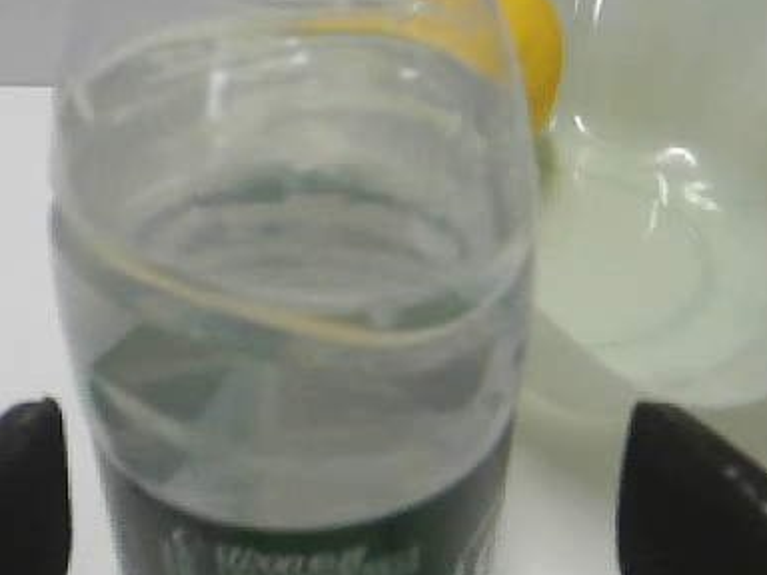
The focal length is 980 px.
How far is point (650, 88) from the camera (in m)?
0.325
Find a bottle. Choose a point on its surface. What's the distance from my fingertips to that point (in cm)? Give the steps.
Where the fingertips would meet: at (336, 467), depth ≈ 12.0 cm
Bottle: at (292, 158), depth ≈ 28.4 cm
Ahead = object depth - fingertip depth = 28.4 - 12.0 = 16.4 cm
Right of the fingertips ≈ -1.0 cm
Down from the fingertips ≈ -4.6 cm
Straight-line distance = sqrt(ahead^2 + right^2 + down^2) = sqrt(16.4^2 + (-1.0)^2 + (-4.6)^2) = 17.1 cm
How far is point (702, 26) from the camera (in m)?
0.316
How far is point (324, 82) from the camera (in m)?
0.308
